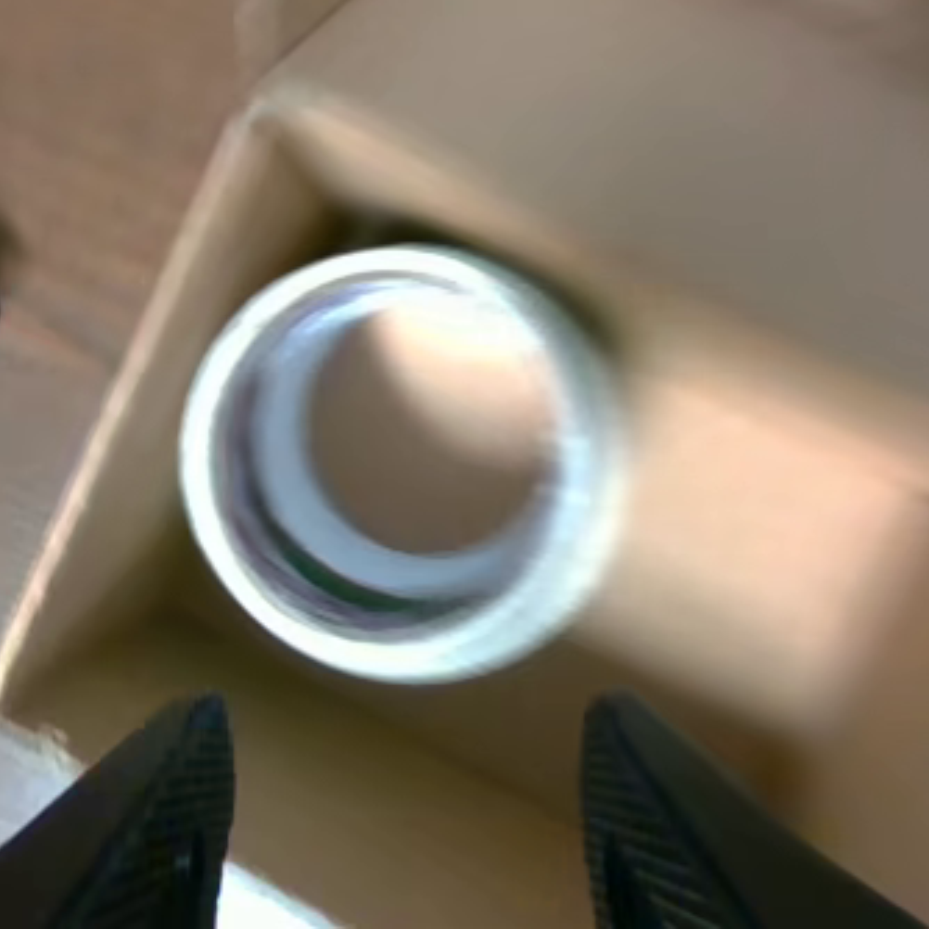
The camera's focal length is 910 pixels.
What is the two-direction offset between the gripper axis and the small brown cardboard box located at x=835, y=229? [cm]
Right by 8.9 centimetres / up by 3.1 centimetres.
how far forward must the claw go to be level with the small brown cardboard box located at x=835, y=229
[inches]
Around 4.5 inches.
